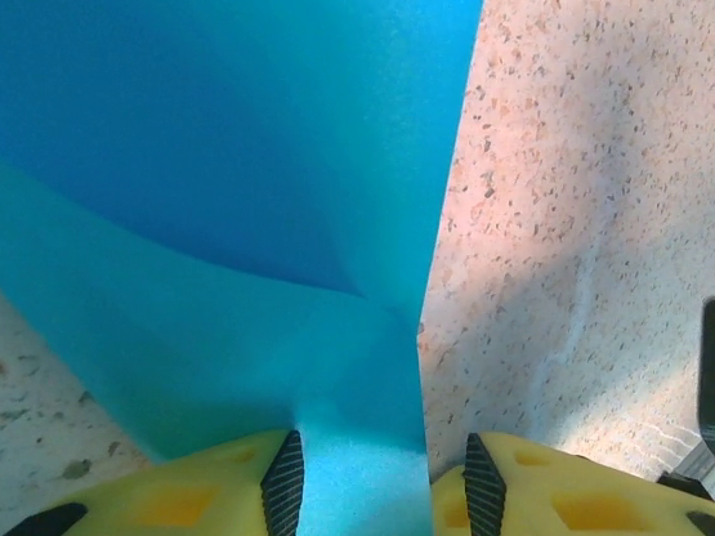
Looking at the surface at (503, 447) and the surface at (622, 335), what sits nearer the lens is the surface at (503, 447).
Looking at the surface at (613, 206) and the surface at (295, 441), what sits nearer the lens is the surface at (295, 441).
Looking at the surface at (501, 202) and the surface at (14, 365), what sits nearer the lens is the surface at (14, 365).
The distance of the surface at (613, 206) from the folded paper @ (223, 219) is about 14 centimetres.
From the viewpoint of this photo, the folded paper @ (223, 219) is 8 centimetres away.
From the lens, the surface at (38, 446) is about 7 centimetres away.
